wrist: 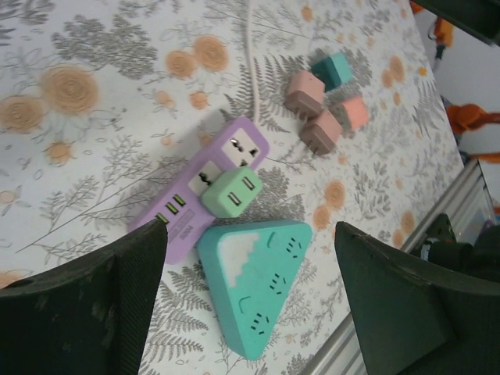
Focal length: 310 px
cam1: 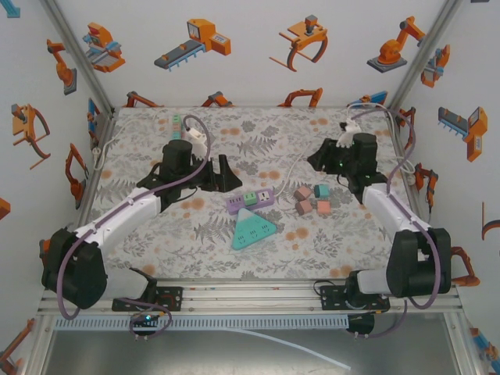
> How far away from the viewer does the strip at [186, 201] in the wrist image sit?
The camera depth at the strip at [186, 201] in the wrist image is 270 mm.
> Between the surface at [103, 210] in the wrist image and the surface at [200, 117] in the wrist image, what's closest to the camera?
The nearer to the camera, of the surface at [103, 210] in the wrist image and the surface at [200, 117] in the wrist image, is the surface at [103, 210] in the wrist image.
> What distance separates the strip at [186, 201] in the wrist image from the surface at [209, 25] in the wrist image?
Between the strip at [186, 201] in the wrist image and the surface at [209, 25] in the wrist image, the distance is 200 mm.
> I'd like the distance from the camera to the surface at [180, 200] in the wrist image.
Relative to the camera, the surface at [180, 200] in the wrist image sits at a depth of 267 mm.
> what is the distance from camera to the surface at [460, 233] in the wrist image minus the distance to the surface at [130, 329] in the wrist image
The surface at [460, 233] in the wrist image is more remote from the camera than the surface at [130, 329] in the wrist image by 501 mm.
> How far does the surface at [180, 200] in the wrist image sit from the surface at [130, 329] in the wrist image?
The distance separating the surface at [130, 329] in the wrist image and the surface at [180, 200] in the wrist image is roughly 166 mm.
